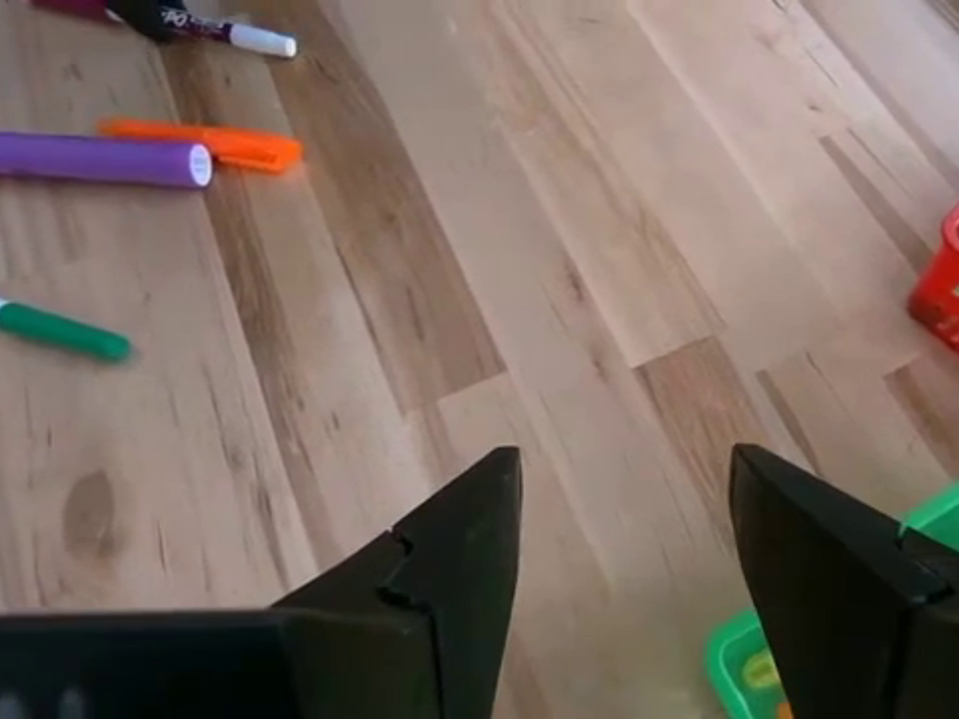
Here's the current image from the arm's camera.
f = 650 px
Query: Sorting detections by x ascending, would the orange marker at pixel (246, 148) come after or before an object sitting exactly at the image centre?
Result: before
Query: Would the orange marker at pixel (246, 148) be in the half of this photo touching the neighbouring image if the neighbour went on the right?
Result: no
